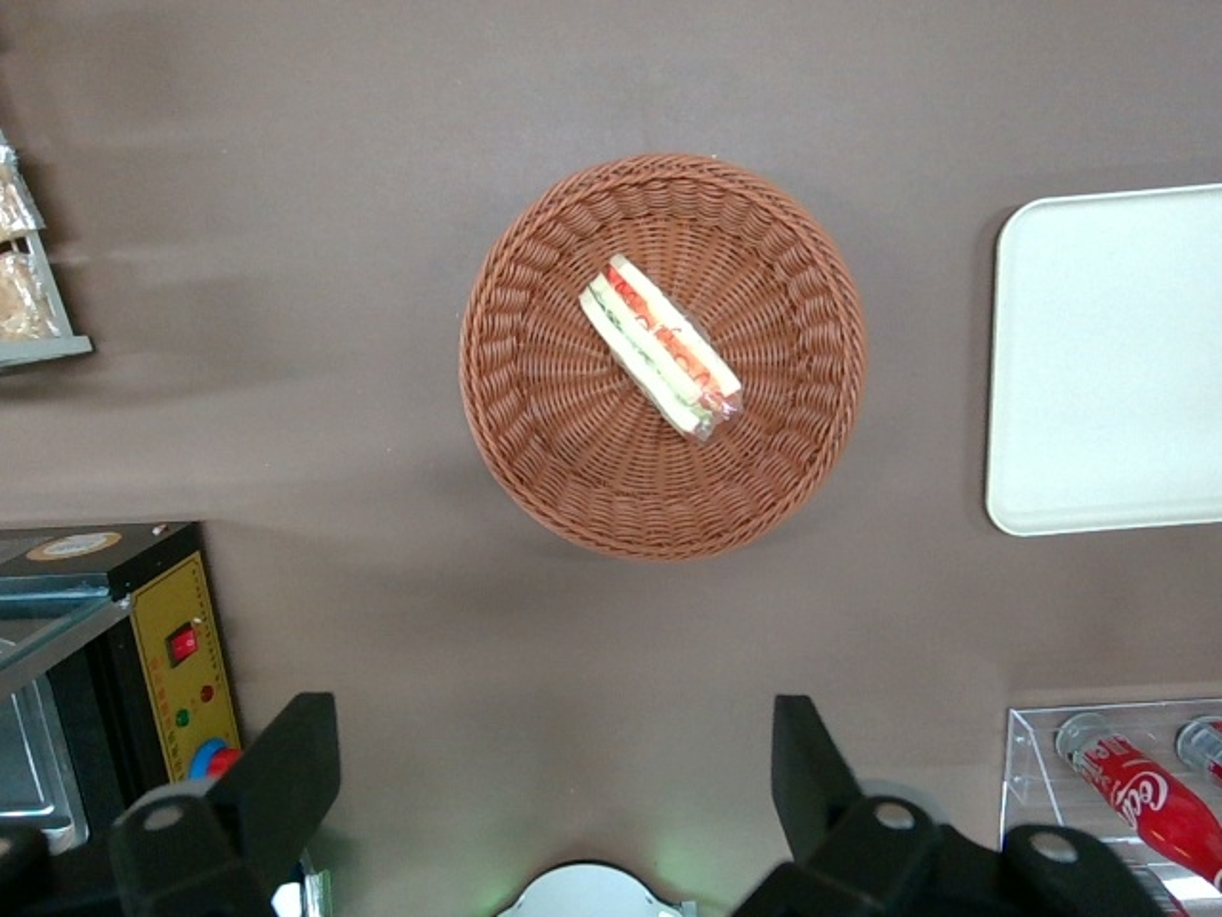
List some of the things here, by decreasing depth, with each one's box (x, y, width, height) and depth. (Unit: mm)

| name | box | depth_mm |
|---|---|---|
| clear plastic bin | [1001, 699, 221, 216] | 681 |
| brown wicker basket | [460, 155, 405, 405] | 592 |
| white tray | [987, 185, 235, 350] | 591 |
| red soda bottle | [1056, 713, 166, 173] | 572 |
| wrapped sandwich | [0, 250, 59, 92] | 566 |
| black yellow toaster oven | [0, 522, 241, 328] | 527 |
| wrapped sandwich | [580, 254, 161, 187] | 506 |

